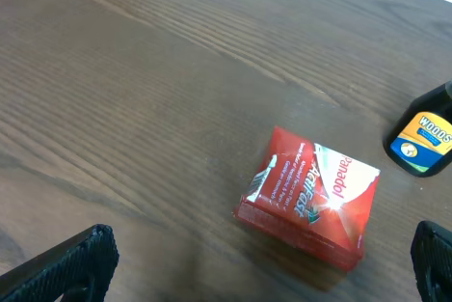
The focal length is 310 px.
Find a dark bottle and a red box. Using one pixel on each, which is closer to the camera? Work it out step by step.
Dark bottle: at (435, 131), depth: about 23.4 cm
Red box: at (306, 200), depth: about 20.3 cm
Comparison: 20.3 < 23.4
Closer to the camera: red box
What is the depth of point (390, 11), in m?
0.456
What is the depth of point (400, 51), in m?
0.393
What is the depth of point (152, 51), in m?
0.321
